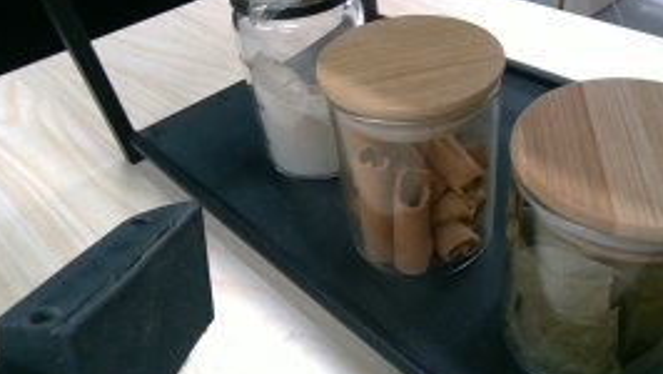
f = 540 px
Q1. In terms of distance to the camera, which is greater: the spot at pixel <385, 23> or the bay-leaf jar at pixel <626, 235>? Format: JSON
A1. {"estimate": "spot at pixel <385, 23>"}

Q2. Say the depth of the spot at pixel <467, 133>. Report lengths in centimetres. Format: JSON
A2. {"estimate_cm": 18.3}

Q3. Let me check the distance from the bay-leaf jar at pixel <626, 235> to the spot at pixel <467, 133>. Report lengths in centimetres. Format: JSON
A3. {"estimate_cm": 7.3}

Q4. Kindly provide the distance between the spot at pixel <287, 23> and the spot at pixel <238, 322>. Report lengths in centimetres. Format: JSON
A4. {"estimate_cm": 12.8}

